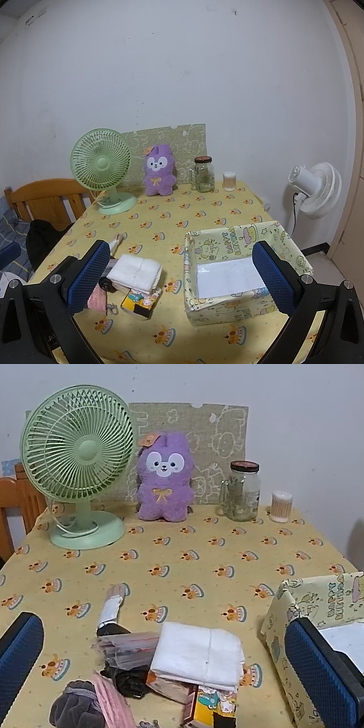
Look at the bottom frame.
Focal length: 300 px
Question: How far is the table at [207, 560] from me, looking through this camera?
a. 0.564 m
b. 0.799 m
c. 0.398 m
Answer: a.

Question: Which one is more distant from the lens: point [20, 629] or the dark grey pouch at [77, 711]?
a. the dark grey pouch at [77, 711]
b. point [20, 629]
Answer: a.

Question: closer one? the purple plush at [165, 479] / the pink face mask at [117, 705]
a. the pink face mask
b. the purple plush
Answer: a.

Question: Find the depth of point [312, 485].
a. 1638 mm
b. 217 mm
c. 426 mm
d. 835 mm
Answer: d.

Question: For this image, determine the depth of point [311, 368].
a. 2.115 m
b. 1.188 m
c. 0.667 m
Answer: c.

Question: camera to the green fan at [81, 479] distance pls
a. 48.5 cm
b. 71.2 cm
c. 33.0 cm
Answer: a.

